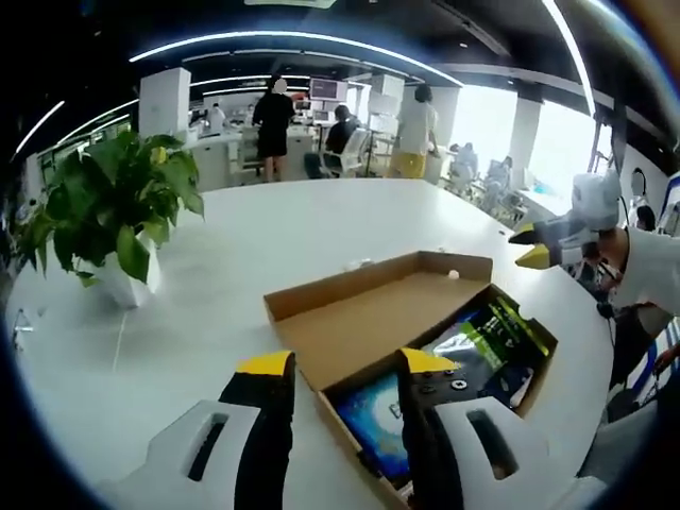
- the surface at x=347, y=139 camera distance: 2.4 m
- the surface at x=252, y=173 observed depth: 2.7 m
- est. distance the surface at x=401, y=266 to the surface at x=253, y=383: 0.4 m
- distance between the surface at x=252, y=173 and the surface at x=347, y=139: 1.4 m
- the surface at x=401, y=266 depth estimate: 0.4 m
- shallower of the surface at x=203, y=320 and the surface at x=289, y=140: the surface at x=203, y=320
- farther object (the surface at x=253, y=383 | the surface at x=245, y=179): the surface at x=245, y=179
